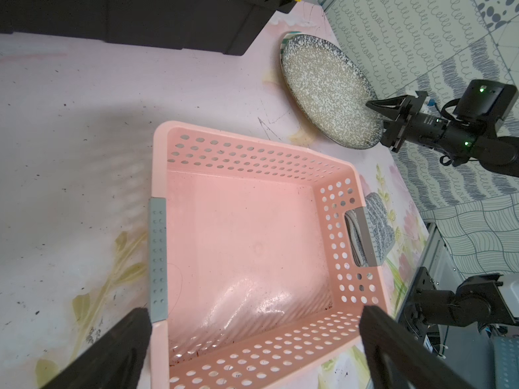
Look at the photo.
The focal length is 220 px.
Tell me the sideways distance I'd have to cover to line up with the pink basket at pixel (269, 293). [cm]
right: 1.8 cm
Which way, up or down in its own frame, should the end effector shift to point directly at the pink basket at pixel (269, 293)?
down
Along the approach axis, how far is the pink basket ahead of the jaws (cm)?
14.1 cm
